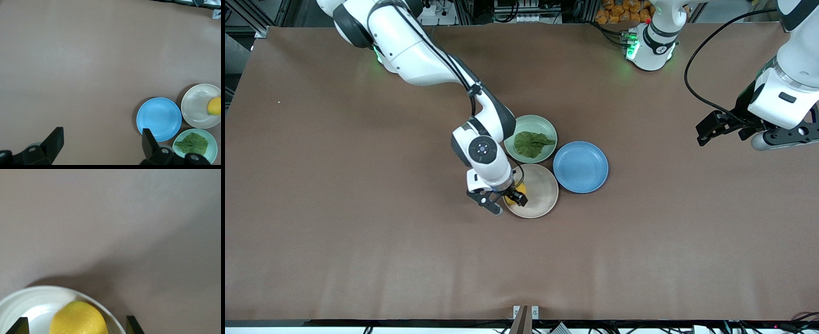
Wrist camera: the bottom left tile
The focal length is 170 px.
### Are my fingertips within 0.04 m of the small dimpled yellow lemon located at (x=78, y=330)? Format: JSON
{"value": true}

